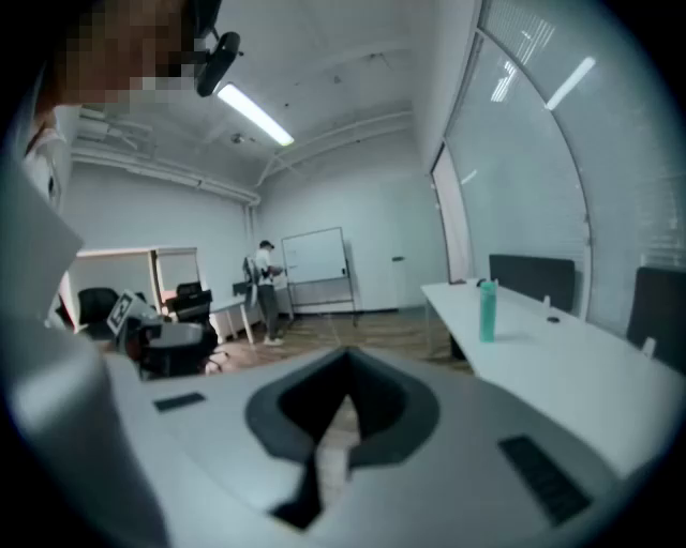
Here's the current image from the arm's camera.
Guess how far the distant person near (263,289) is from the lens. I'd say 2.28 meters.
Between the spot at pixel (241,303) and the spot at pixel (312,160), what's closest to the camera? I'd say the spot at pixel (241,303).
Looking at this photo, what's the depth of the spot at pixel (228,273)? It's roughly 2.91 meters from the lens.
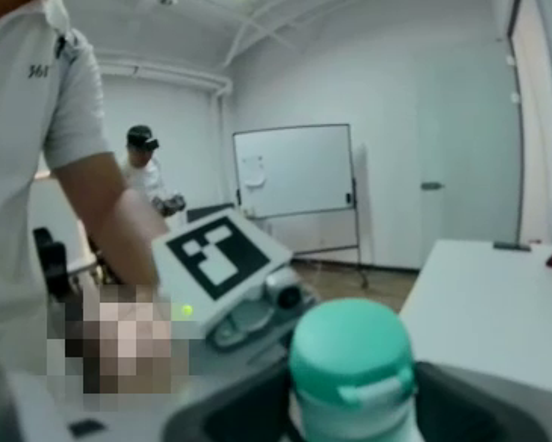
Guess how far the spot at pixel (413,162) is from the lens. I'd say 2.07 meters.
Between the spot at pixel (347,292) and the spot at pixel (260,123), what's closest to the camera? I'd say the spot at pixel (347,292).
Looking at this photo, what's the depth of the spot at pixel (215,96)? It's roughly 3.83 meters from the lens.
